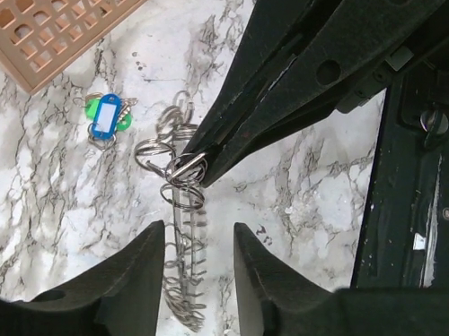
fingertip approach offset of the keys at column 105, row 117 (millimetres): 193
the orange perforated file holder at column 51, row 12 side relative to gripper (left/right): left
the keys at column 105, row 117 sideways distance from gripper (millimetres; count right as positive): -101
